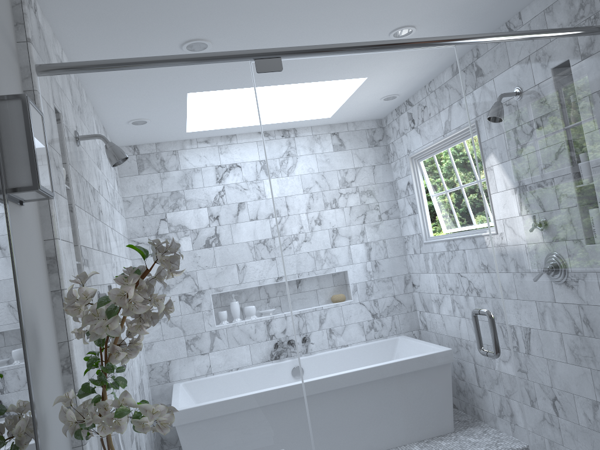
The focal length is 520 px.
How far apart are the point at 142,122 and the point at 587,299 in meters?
5.30

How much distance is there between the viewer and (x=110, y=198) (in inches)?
237

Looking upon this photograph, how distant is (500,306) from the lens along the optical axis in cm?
495

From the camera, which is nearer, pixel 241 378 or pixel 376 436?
pixel 376 436

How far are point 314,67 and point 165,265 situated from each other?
5.37 metres

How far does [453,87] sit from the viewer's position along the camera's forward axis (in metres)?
6.34

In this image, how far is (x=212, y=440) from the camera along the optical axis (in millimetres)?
4658

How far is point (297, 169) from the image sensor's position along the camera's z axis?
676 centimetres

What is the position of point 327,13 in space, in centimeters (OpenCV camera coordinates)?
(13, -96, 237)

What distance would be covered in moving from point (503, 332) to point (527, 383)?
50 cm

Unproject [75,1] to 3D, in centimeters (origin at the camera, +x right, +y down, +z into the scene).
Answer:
(-84, -83, 193)

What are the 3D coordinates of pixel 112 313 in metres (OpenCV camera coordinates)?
(-0.46, 0.22, 1.27)

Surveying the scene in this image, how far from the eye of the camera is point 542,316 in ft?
15.2

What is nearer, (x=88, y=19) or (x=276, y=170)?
(x=88, y=19)

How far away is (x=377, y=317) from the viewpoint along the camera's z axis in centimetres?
582

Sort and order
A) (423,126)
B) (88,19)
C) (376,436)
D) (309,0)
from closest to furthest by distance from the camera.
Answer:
(88,19)
(309,0)
(376,436)
(423,126)

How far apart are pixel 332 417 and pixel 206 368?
1.66 metres

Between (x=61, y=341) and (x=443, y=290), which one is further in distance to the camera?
(x=443, y=290)

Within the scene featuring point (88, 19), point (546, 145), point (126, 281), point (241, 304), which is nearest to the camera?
point (126, 281)

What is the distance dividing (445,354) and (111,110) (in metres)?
4.78

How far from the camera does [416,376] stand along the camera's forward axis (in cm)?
482

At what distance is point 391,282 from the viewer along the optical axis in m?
6.04

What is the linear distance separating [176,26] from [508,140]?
4.39 metres
